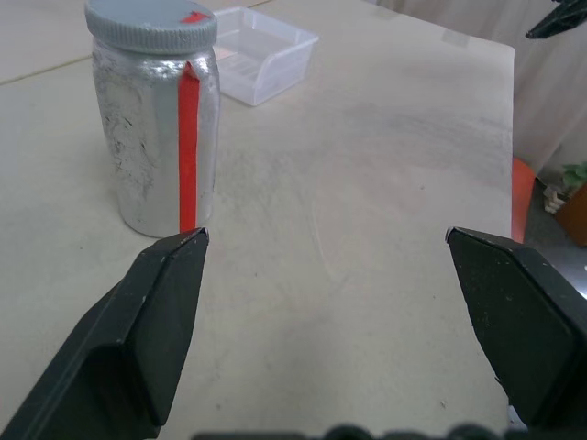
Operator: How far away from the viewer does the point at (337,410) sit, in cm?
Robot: I'd estimate 14.5cm.
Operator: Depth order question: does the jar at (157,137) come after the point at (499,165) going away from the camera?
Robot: no
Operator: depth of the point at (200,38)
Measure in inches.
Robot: Depth: 5.7in.
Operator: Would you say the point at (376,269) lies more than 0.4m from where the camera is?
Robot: no
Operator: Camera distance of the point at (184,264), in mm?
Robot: The depth is 82mm.
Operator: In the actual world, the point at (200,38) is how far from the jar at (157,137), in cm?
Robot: Estimated: 4.6cm.
